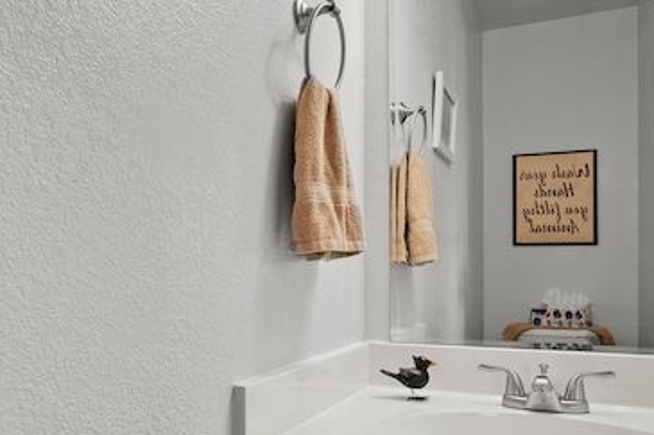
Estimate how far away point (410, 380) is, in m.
1.314
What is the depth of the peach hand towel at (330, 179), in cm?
106.0
